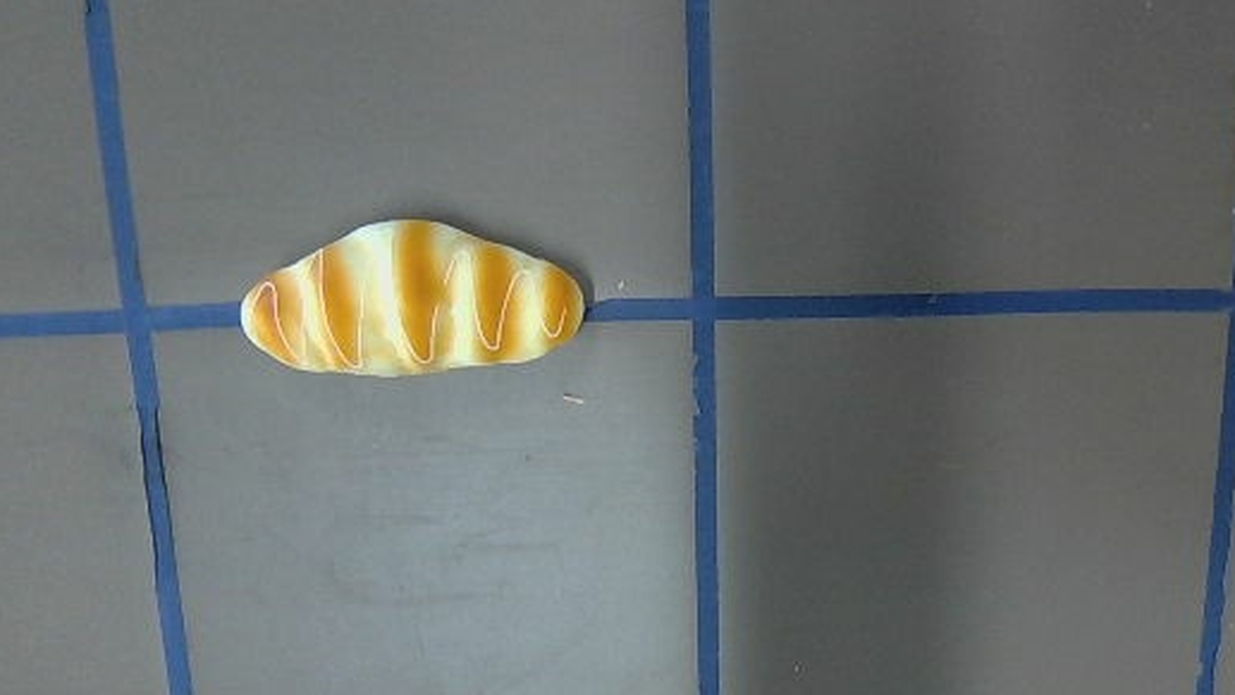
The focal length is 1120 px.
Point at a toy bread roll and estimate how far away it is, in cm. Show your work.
Location: (407, 297)
Edge pixels: (241, 315), (571, 278)
Size in pixels = √((571 - 241)² + (315 - 278)²) = 332 px
True size ≈ 13.0 cm
Depth = focal length × true size / size in pixels = 1120 × 13.0 / 332 = 43.9 cm
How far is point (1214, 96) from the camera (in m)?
0.474
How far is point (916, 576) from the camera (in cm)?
51.5
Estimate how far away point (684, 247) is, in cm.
47.5
